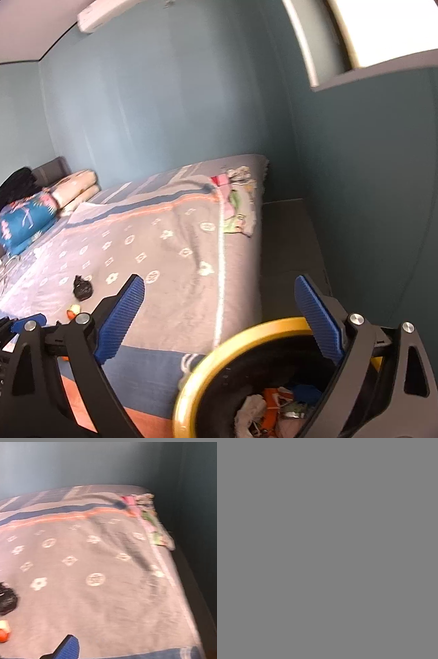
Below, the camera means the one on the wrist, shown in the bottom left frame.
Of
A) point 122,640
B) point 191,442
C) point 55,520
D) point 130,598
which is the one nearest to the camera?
point 122,640

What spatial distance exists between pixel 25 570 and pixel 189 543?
46.42 inches

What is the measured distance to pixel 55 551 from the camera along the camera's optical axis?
577mm

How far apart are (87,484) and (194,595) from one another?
4.446 feet

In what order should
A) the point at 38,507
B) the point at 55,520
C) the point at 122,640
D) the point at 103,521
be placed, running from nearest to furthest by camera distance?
the point at 122,640 → the point at 103,521 → the point at 55,520 → the point at 38,507

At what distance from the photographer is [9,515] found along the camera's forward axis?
890 mm

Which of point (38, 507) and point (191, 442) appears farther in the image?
point (191, 442)

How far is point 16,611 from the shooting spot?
38.1 centimetres

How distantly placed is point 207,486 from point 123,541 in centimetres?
78.9

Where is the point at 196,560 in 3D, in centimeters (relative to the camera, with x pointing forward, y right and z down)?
(114.7, 59.8, 6.0)

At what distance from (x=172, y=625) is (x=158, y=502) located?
1557 mm

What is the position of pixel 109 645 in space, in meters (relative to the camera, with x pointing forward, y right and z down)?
(0.289, -0.003, 0.165)

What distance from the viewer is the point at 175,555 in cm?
141.9

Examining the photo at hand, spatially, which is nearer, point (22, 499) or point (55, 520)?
point (55, 520)

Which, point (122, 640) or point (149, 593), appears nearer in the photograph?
point (122, 640)

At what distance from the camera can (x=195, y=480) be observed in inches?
46.42

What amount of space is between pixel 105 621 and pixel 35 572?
0.916 feet

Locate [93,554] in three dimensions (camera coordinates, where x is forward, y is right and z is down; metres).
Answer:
(0.553, -0.046, 0.010)

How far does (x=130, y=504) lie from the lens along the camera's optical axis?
2.989 feet

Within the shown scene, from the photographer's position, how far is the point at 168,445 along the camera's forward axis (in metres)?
1.398

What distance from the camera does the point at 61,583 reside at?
0.457m

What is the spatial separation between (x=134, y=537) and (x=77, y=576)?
0.227 meters

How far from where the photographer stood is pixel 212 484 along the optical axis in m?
0.899
